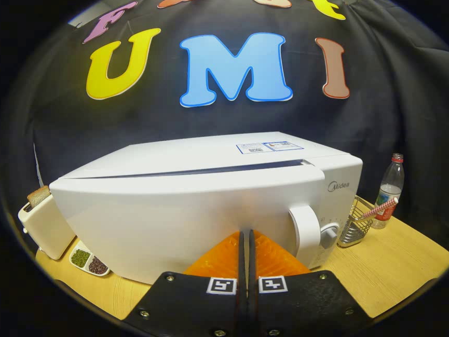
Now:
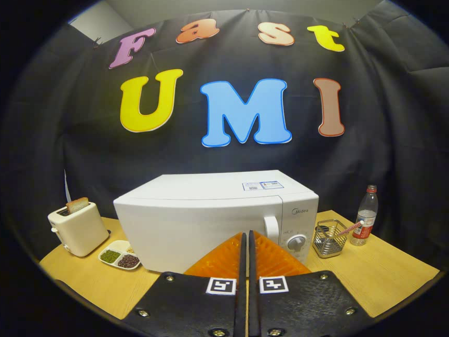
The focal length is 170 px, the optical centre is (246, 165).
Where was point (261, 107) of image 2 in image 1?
[255, 61]
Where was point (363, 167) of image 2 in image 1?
[370, 137]
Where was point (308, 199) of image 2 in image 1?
[352, 166]
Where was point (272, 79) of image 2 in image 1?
[267, 33]
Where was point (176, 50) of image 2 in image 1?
[156, 14]
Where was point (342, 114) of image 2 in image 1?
[347, 77]
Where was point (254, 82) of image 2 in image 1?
[245, 36]
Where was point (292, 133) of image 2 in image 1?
[293, 90]
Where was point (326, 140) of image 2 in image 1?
[331, 103]
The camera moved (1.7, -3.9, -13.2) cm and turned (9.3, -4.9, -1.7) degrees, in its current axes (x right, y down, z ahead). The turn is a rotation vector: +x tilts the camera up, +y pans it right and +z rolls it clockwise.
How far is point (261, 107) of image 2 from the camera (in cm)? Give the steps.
In image 1: (255, 61)
Lens distortion: too large to triangulate
Depth: about 61.0 cm
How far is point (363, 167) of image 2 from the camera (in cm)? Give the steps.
In image 1: (370, 137)
Lens distortion: too large to triangulate
Depth: about 63.5 cm
